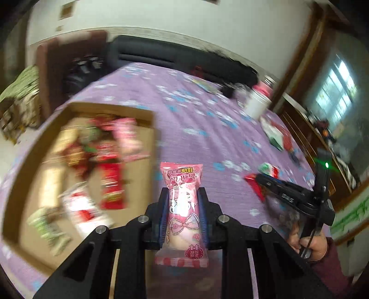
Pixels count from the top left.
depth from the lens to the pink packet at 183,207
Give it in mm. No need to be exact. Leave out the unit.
107

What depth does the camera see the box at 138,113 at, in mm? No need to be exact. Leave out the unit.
267

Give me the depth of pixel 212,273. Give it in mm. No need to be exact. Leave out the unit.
142

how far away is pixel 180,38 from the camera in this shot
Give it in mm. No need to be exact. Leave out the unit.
1242

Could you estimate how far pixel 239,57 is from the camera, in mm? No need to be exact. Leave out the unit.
1358

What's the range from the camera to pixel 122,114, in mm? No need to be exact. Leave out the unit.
265

